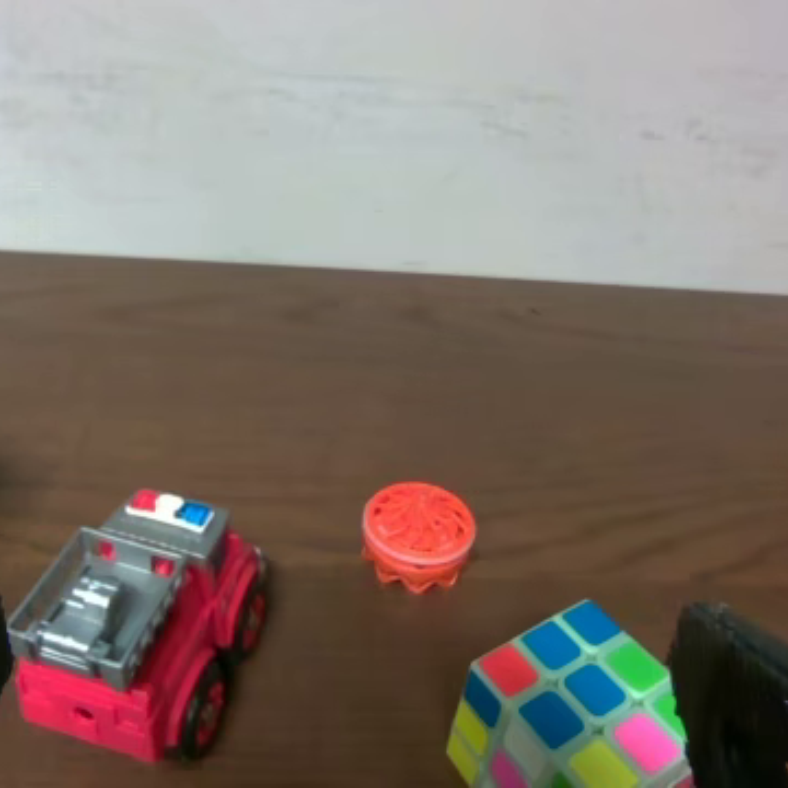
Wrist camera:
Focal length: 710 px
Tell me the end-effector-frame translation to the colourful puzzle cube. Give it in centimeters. Right: 7.0 centimetres / down: 10.6 centimetres / forward: 8.3 centimetres
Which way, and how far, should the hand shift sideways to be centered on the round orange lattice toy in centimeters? Right: 3.8 centimetres
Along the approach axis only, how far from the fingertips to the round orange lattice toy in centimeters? ~19.7 centimetres
